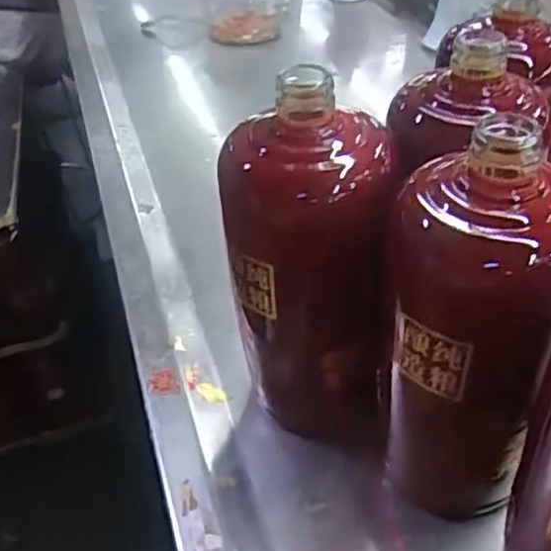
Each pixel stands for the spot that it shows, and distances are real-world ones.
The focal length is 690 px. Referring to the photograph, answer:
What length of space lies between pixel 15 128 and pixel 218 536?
909mm

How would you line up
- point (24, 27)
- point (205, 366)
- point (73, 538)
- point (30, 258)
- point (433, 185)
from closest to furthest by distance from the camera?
point (433, 185), point (205, 366), point (30, 258), point (73, 538), point (24, 27)

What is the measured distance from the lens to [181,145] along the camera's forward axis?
3.426 feet

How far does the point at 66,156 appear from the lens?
6.604ft

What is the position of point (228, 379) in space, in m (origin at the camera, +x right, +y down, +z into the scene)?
(-0.028, 0.062, 0.417)

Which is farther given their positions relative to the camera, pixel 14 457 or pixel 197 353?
pixel 14 457

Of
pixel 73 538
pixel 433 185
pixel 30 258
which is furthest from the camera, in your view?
pixel 73 538

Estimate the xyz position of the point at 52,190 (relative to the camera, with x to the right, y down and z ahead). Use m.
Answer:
(-0.488, -0.188, 1.545)

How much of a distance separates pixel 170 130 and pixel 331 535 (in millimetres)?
795

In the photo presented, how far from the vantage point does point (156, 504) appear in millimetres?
1103

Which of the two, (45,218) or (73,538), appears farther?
(45,218)

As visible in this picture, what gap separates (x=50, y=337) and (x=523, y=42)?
2.731ft

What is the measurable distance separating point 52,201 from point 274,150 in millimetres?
1370

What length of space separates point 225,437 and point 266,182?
0.521 feet

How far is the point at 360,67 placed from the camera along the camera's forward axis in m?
1.14

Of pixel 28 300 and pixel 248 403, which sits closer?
pixel 248 403

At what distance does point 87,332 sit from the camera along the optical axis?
3.460 feet

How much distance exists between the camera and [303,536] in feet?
1.11

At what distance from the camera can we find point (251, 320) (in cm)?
43.1

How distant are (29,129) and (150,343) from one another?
3.595 feet

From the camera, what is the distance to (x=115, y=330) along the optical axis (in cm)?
105.3

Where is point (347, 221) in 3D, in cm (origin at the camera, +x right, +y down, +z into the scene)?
(3.2, -2.4, 30.6)

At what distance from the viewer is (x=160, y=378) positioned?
1.365 ft
